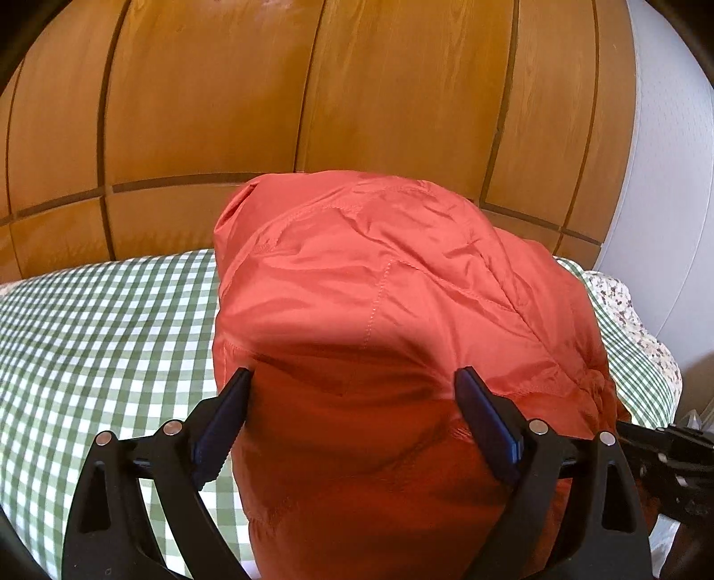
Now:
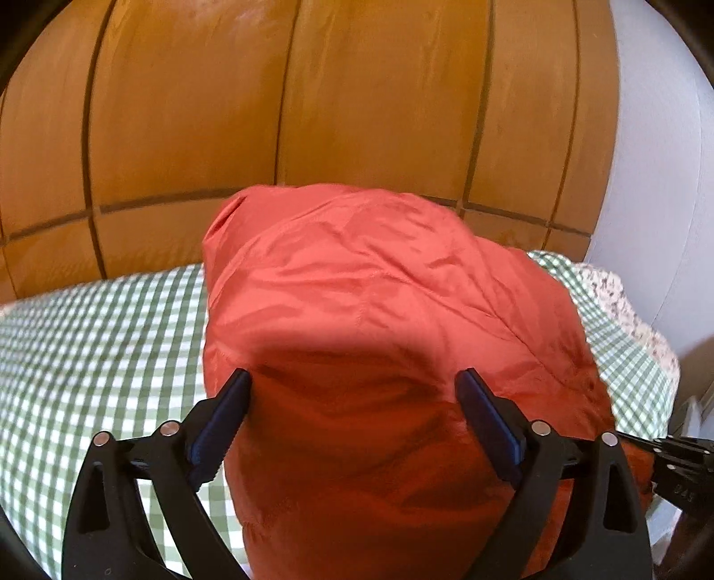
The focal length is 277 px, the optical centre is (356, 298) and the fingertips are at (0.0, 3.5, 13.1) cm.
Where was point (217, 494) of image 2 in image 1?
[225, 485]
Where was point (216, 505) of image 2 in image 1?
[223, 497]
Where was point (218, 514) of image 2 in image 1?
[225, 507]
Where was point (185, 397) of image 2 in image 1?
[194, 382]
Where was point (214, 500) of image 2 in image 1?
[222, 492]
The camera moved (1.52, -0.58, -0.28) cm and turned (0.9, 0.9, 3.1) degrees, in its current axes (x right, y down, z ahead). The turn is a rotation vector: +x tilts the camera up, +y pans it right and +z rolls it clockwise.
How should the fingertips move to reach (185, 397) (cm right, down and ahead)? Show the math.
Same point in image 1: (194, 382)
Lens distortion: too large to triangulate
Depth ≈ 27.6 cm
Right of the camera ≈ -20.9 cm
Down from the camera ≈ 12.2 cm
Offset = (right, down, depth) − fingertips = (-20.9, 12.2, 27.6) − (0.0, 3.5, 13.1) = (-20.9, 8.7, 14.5) cm
Between the fingers? no
